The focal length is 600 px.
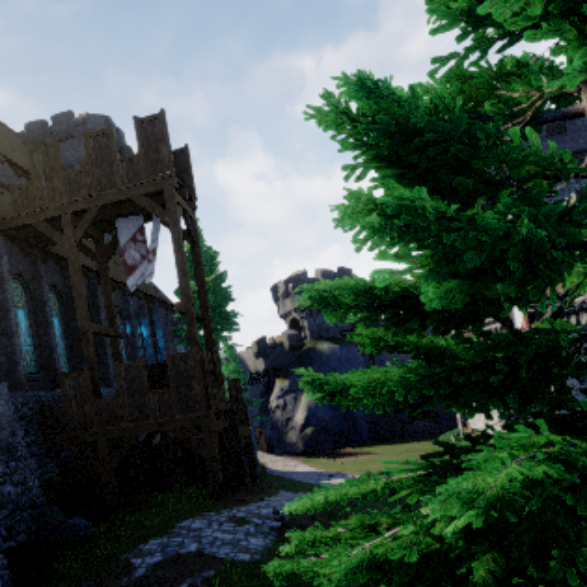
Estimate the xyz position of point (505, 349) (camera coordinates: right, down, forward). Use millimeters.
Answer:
(1546, 463, 4839)

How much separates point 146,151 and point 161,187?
4.38ft

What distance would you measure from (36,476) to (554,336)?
55.7 ft

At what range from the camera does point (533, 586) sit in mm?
4741

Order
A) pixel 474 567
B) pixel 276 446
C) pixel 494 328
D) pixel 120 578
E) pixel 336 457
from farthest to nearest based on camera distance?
pixel 276 446
pixel 336 457
pixel 494 328
pixel 120 578
pixel 474 567

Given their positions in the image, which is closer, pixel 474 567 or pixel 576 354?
pixel 474 567

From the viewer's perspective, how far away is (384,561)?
393 centimetres

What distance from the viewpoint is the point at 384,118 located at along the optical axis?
393cm

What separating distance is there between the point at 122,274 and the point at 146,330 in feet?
13.0

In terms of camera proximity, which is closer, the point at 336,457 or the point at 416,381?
the point at 416,381

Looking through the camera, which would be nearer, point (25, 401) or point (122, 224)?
point (25, 401)

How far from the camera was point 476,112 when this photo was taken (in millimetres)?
5623

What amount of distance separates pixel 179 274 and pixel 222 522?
27.5ft

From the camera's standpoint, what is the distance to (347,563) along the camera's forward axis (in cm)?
381

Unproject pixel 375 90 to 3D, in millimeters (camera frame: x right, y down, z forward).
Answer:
(427, -1133, 3866)

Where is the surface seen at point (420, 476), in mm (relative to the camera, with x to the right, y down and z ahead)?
(1034, 1543, 5062)

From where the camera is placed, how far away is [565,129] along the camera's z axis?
51572 mm

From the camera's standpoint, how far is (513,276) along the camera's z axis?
421cm

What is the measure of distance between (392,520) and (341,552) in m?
1.22

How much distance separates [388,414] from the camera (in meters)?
57.7

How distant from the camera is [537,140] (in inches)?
177

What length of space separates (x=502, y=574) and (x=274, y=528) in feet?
42.4

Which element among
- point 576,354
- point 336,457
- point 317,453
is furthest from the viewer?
point 317,453
